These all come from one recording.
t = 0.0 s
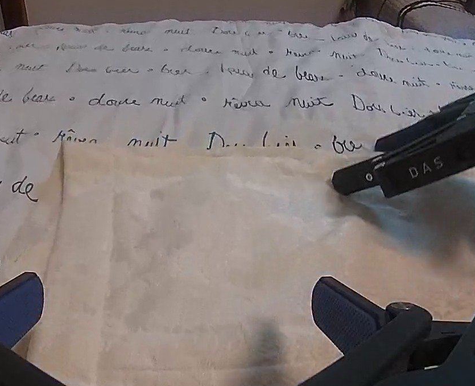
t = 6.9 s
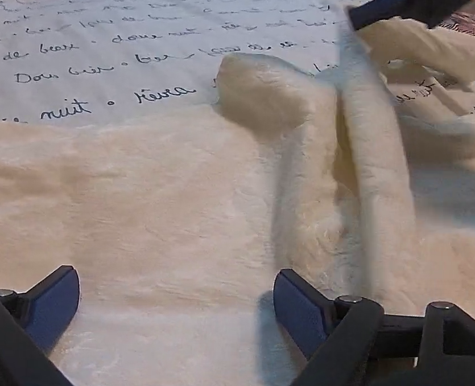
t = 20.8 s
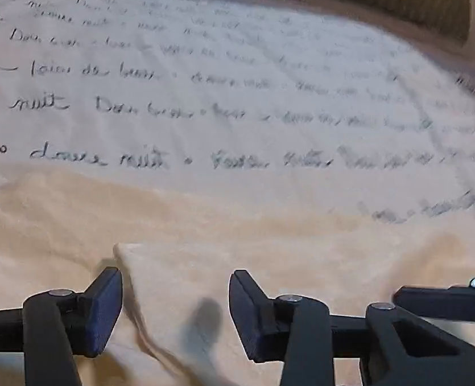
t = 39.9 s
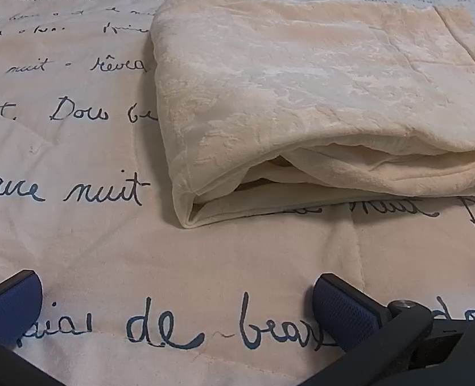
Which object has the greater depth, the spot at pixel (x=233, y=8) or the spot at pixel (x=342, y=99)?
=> the spot at pixel (x=233, y=8)
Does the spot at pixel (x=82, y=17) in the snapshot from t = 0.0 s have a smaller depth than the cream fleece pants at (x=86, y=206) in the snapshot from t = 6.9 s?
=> no
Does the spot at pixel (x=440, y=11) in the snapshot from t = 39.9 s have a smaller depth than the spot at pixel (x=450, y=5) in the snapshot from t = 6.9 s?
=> no
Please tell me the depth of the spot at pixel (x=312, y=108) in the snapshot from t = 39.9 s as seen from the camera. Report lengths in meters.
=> 0.16 metres
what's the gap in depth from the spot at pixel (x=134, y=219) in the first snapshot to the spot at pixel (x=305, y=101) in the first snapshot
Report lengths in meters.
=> 0.13 metres
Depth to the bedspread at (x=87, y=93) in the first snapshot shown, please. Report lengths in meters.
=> 0.38 metres
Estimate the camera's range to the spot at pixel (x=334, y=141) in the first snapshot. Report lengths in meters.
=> 0.34 metres
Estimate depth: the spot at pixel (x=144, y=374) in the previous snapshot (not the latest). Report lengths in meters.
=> 0.15 metres
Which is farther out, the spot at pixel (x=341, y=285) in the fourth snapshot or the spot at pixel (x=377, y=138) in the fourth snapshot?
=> the spot at pixel (x=377, y=138) in the fourth snapshot
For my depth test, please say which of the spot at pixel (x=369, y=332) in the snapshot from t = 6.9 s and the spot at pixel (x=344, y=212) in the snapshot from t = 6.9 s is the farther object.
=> the spot at pixel (x=344, y=212) in the snapshot from t = 6.9 s
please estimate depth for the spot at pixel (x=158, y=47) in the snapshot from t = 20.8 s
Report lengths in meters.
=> 0.43 metres
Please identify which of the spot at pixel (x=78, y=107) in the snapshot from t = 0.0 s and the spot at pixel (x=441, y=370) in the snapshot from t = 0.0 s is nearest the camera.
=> the spot at pixel (x=441, y=370) in the snapshot from t = 0.0 s
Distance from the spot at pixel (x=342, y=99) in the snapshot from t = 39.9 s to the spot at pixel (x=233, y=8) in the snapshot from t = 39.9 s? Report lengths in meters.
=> 0.15 metres
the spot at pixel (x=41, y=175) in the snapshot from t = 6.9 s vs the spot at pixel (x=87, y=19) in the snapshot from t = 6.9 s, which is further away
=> the spot at pixel (x=87, y=19) in the snapshot from t = 6.9 s
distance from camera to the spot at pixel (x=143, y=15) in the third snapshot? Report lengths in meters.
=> 0.50 metres
